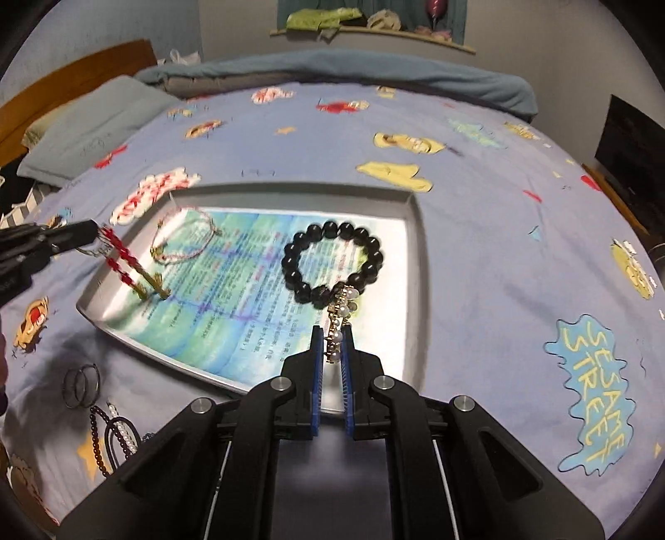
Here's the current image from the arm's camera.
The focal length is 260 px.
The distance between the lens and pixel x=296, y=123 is 47.2 cm.
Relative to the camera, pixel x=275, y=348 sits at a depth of 16.6 cm.
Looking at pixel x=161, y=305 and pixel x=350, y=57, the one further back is pixel x=350, y=57.
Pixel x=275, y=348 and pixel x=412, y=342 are 9.0 cm apart.
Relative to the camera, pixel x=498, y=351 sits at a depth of 15.2 cm.
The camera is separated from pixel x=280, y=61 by 74.7 cm.
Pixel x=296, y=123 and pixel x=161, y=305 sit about 45.0 cm from each other.
